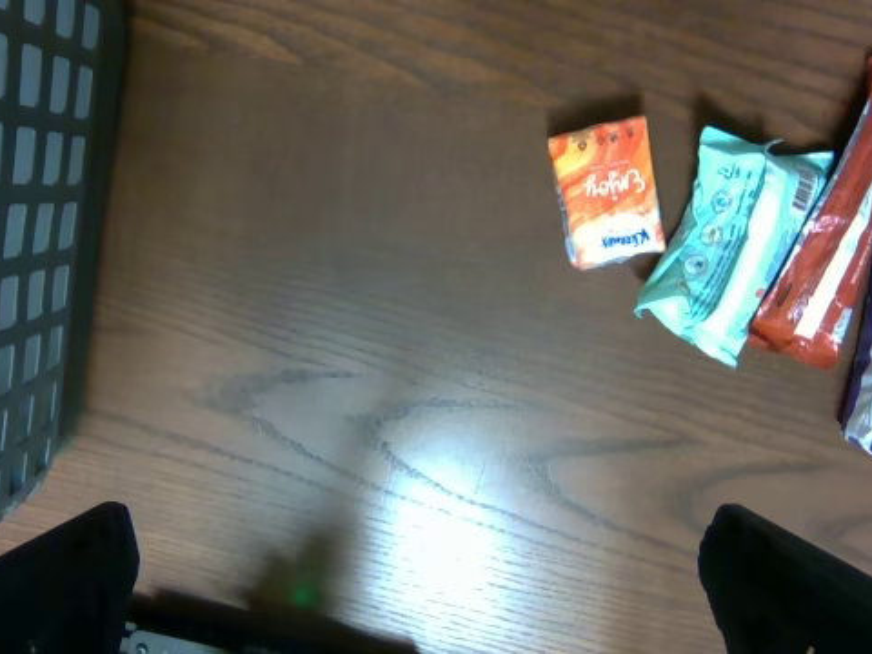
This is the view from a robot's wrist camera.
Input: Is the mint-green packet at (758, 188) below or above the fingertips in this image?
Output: above
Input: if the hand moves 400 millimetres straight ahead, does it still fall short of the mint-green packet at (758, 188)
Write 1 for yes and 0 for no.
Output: 0
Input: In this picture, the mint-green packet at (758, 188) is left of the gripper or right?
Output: right
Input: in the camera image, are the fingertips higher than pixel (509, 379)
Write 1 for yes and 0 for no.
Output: 0
